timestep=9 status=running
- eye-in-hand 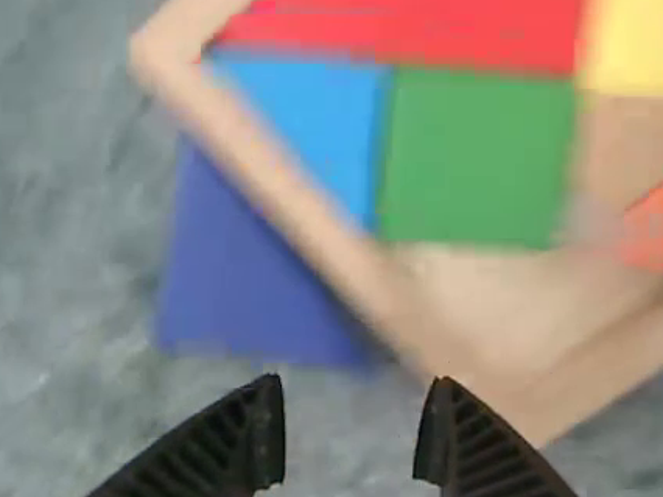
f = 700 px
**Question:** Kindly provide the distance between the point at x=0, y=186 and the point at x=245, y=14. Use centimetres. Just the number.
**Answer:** 6.4

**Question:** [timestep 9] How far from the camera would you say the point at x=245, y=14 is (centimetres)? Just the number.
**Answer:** 13.6

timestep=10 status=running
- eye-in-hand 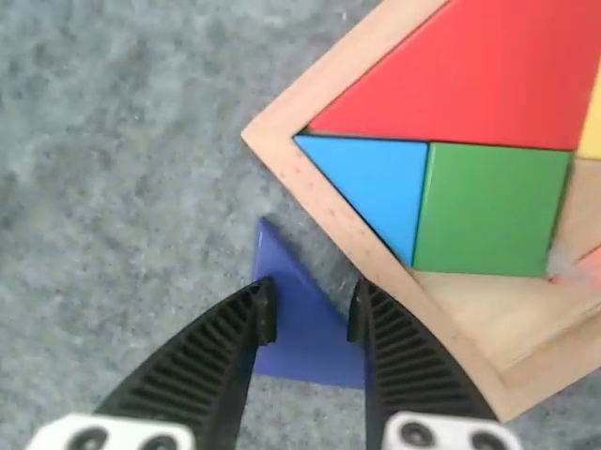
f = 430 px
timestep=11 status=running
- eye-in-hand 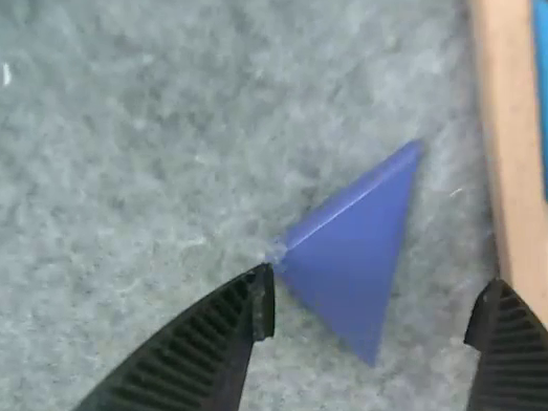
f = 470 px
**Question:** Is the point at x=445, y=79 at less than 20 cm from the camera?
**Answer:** yes

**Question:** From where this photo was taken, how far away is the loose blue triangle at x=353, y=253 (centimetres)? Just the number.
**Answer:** 11.6

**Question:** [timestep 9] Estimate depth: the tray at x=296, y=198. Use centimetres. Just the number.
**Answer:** 14.5

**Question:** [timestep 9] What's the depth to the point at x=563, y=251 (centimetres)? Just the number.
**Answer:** 15.4

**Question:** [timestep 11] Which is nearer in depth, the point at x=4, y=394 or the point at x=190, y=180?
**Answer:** point at x=190, y=180

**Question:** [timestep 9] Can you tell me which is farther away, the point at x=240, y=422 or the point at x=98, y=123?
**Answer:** point at x=98, y=123

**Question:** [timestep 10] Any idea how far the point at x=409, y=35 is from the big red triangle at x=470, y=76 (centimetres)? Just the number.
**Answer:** 1.9

